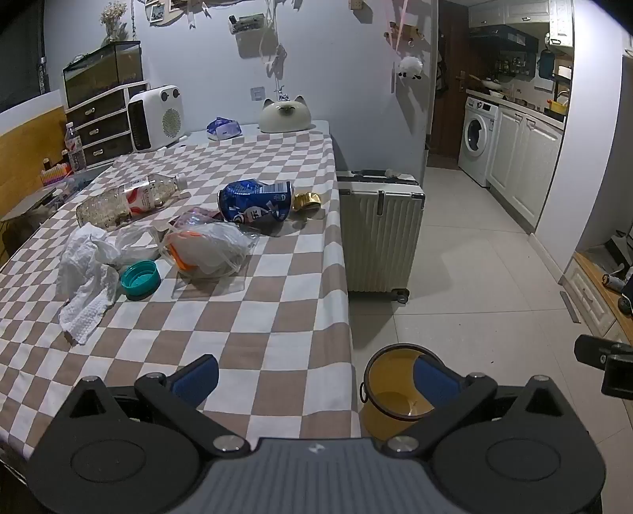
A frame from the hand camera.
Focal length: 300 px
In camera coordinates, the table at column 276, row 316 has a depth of 0.281 m.
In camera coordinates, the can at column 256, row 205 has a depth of 0.374 m.
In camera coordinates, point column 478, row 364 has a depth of 1.063 m.
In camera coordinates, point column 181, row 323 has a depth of 0.276 m.
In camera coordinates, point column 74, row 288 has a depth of 0.288 m.
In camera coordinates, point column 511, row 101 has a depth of 1.818 m.
